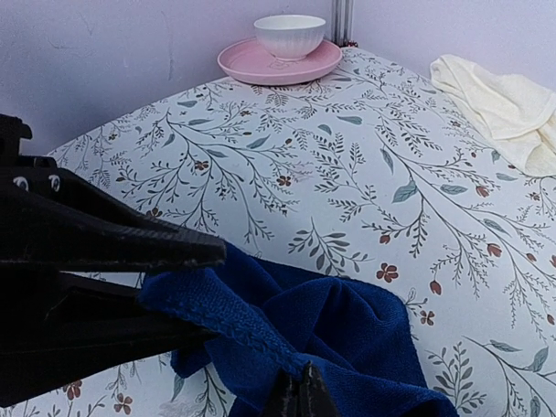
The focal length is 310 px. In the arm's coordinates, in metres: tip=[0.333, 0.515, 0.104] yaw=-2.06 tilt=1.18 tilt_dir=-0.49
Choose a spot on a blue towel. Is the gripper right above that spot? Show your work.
Blue towel: at (279, 315)
Where the gripper would land: (298, 376)
Gap right in the image: about -0.012 m
Gap up in the image: about 0.052 m
Image right, in the arm's axes = (cos(yaw), sin(yaw)) = (cos(-2.06), sin(-2.06)) = (-0.470, -0.883)
Image up, in the arm's axes = (-sin(yaw), cos(yaw)) = (0.883, -0.470)
Move = gap right * image right + gap up * image up = -0.012 * (-0.470, -0.883) + 0.052 * (0.883, -0.470) = (0.052, -0.014) m
Target = tip + move = (0.333, 0.515) + (0.052, -0.014) = (0.385, 0.501) m
Length of the move = sqrt(0.052^2 + (-0.014)^2) = 0.054 m
Lined up (within 0.02 m)? 0.054 >= 0.02, so no
